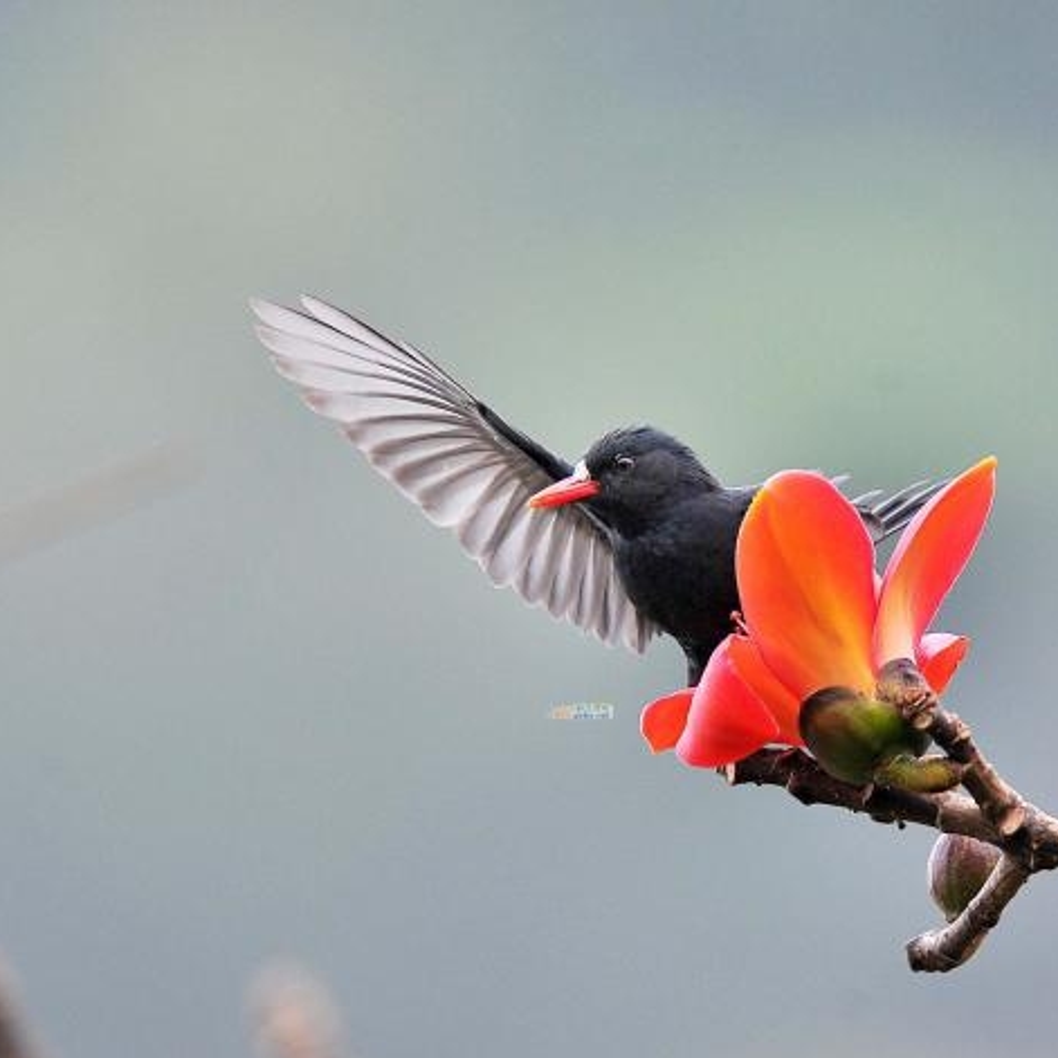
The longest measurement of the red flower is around 12 centimetres.
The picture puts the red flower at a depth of 81 centimetres.
